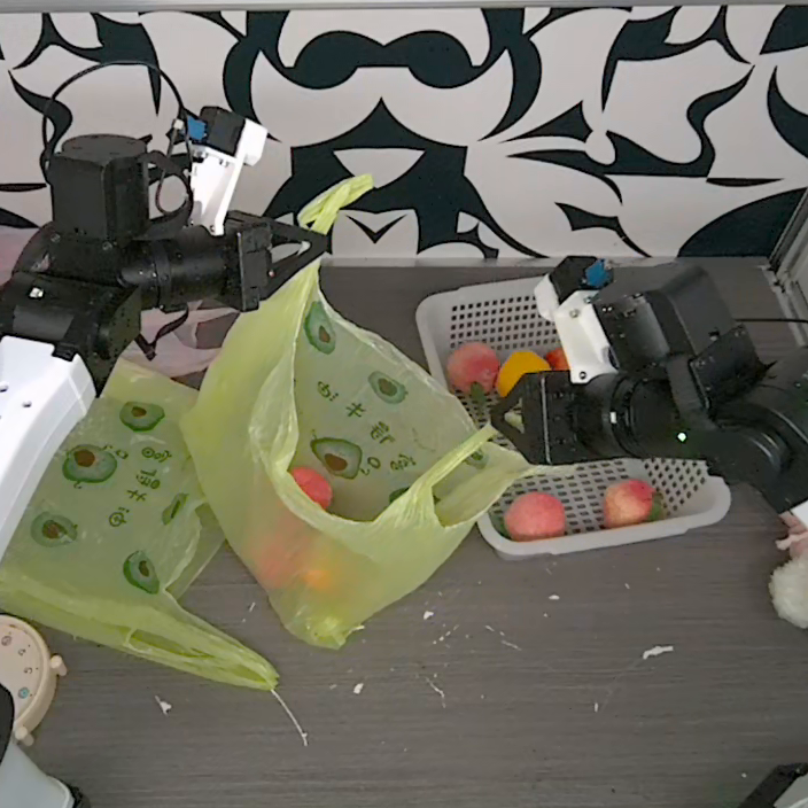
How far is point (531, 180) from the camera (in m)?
1.172
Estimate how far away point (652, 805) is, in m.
0.794
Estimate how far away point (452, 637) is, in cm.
89.3
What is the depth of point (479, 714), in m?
0.852
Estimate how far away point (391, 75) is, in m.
1.044
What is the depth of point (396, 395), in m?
0.771
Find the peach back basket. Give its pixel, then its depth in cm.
(629, 500), 92.5 cm
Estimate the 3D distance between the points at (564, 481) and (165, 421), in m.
0.470
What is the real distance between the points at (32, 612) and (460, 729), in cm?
44.6
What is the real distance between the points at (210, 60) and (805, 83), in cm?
71.8
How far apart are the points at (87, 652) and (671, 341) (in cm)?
66.1
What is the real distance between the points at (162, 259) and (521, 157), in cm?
66.0
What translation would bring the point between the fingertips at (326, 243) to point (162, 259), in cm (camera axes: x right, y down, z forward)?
-11.7, 2.3, -9.3
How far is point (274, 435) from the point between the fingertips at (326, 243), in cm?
16.8
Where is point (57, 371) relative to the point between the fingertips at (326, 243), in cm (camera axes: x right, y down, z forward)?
-15.7, 10.1, -20.3
